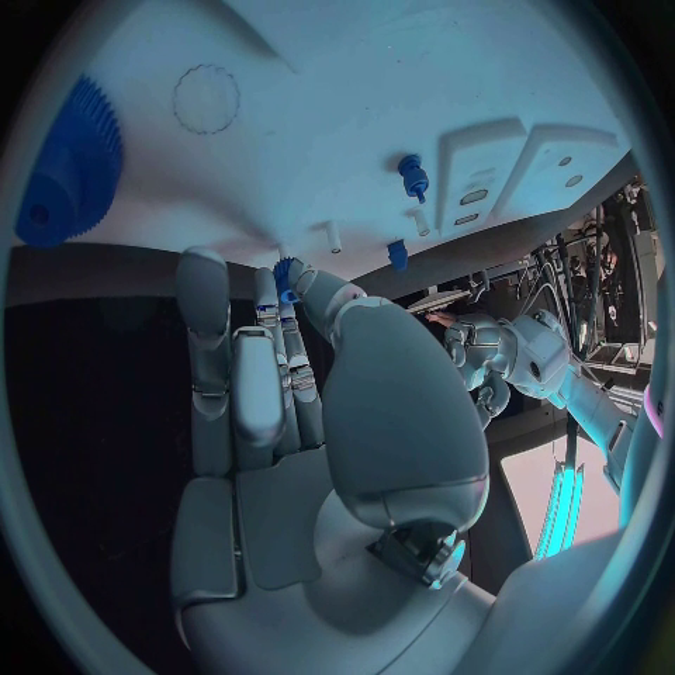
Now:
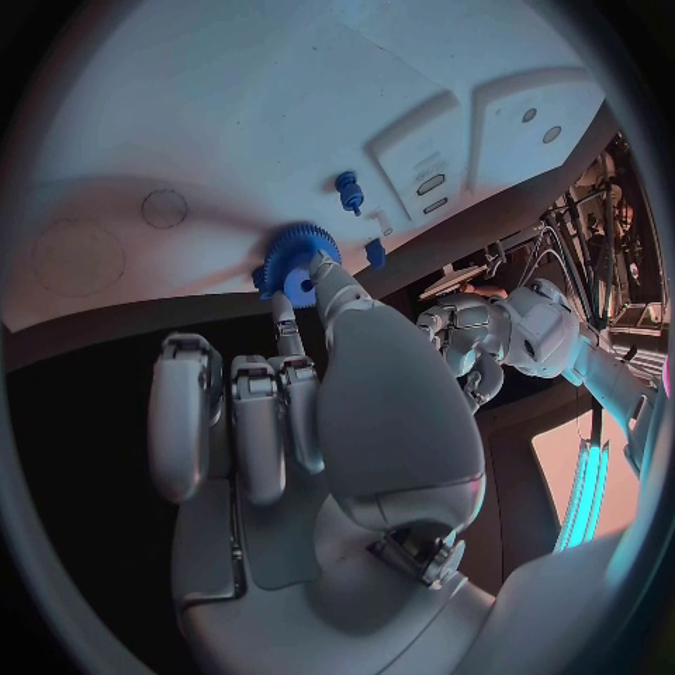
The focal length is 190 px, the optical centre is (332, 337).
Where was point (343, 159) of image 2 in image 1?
[417, 142]
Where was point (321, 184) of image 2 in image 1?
[386, 159]
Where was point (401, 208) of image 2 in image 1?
[435, 214]
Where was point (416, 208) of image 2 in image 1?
[451, 217]
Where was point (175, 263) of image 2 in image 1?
[186, 198]
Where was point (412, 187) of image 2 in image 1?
[460, 194]
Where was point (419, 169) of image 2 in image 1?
[473, 179]
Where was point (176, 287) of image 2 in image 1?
[177, 237]
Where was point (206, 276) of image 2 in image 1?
[217, 231]
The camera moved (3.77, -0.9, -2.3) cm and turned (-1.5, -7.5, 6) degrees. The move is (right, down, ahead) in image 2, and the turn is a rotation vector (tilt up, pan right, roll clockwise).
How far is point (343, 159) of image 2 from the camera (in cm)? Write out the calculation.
Match in image 1: (417, 142)
Lens distortion: too large to triangulate
Estimated depth: about 8.5 cm
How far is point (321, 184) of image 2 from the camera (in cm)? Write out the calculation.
Match in image 1: (386, 159)
Lens distortion: too large to triangulate
Estimated depth: about 9.8 cm
